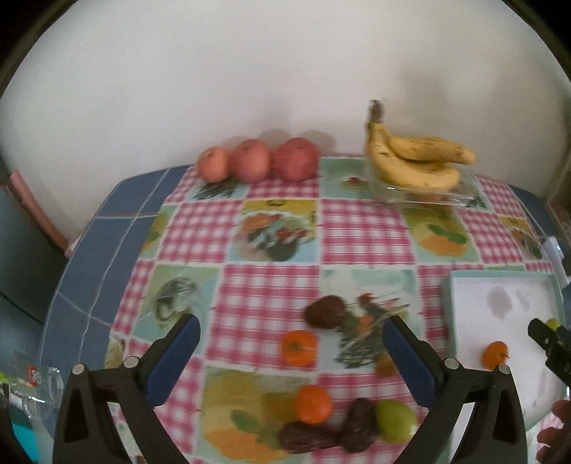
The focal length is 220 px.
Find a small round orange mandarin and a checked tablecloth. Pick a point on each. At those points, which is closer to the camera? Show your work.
Small round orange mandarin: at (298, 347), depth: about 18.7 cm
Checked tablecloth: at (360, 232), depth: about 28.4 cm
Comparison: 18.7 < 28.4
Closer to the camera: small round orange mandarin
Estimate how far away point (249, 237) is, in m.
0.30
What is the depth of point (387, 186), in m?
0.26
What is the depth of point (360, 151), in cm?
39.6
